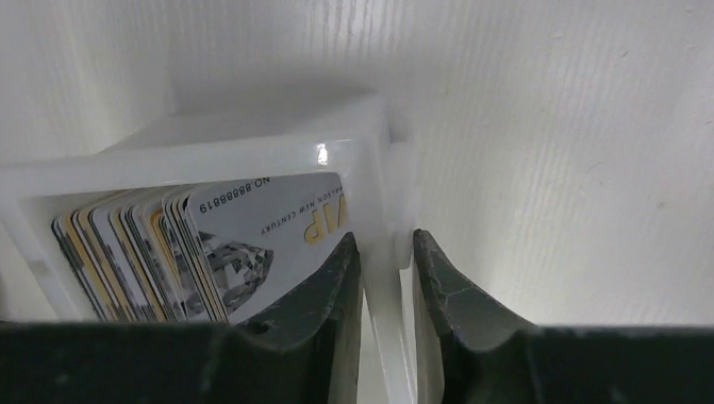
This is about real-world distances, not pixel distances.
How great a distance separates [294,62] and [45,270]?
0.112 meters

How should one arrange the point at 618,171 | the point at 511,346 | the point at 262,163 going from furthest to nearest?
the point at 618,171 > the point at 262,163 > the point at 511,346

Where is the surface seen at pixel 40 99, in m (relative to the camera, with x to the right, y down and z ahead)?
(-0.146, -0.048, 0.222)

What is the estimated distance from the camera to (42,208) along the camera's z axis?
0.473 feet

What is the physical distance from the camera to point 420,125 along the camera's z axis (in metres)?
0.188

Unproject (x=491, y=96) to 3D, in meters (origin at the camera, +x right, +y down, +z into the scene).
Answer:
(0.053, -0.041, 0.175)

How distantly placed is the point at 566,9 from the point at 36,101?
234 mm

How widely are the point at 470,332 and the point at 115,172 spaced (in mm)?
107

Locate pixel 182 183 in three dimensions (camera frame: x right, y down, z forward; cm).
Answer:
(-4.7, -0.5, 12.9)

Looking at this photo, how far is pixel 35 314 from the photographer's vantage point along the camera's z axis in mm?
301

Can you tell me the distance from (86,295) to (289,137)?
0.304 feet

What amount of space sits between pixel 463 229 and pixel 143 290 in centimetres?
12.9

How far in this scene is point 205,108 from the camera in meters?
0.206

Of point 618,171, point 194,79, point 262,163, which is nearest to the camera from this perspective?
point 262,163

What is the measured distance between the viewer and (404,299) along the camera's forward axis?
0.145 meters

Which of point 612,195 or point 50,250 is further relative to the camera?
point 612,195

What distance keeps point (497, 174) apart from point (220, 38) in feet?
0.417

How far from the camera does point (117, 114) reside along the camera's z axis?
217mm

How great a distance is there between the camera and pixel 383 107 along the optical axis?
18.5 centimetres

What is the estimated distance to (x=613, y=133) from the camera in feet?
0.563

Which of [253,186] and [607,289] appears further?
[607,289]

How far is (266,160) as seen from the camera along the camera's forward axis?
0.390ft
